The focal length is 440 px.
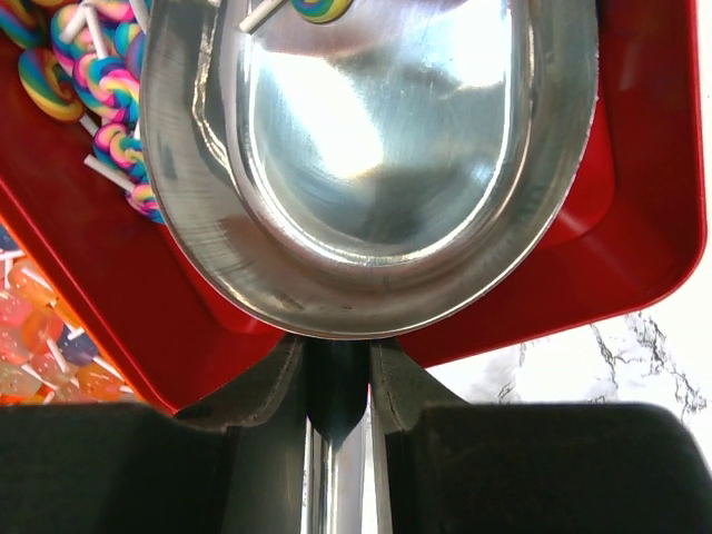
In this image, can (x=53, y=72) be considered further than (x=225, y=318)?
No

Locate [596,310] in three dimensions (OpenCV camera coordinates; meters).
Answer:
(0.086, 0.015, 0.157)

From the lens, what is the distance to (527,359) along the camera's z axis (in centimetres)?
20.9

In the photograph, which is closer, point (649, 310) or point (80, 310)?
point (80, 310)

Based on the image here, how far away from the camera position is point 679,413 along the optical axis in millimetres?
218

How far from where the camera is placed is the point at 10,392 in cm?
22.3

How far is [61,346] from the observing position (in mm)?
209

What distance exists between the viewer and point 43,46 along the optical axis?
0.15 metres

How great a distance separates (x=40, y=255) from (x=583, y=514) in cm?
15.4

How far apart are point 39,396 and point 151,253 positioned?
4.50 inches

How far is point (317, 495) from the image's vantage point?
0.380ft

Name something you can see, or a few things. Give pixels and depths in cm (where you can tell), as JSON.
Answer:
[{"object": "tray", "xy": [629, 211], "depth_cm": 16.3}, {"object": "scoop", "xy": [378, 156]}]

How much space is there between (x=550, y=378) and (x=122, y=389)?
21.1 centimetres

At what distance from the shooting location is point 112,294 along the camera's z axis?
0.15 metres

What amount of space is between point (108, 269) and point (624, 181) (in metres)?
0.19

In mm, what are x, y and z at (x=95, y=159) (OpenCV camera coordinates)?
(-100, -41, 163)

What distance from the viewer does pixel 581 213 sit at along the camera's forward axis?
0.17 m

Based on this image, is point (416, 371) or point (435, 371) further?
point (435, 371)
